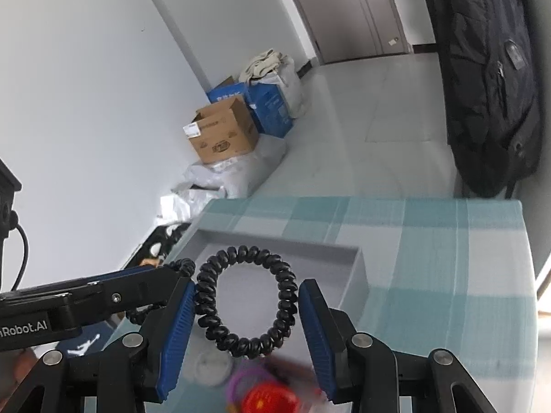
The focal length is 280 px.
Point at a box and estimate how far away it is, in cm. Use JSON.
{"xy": [222, 131], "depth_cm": 116.7}
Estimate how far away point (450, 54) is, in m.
0.277
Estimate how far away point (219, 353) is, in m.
0.245
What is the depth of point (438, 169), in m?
0.829
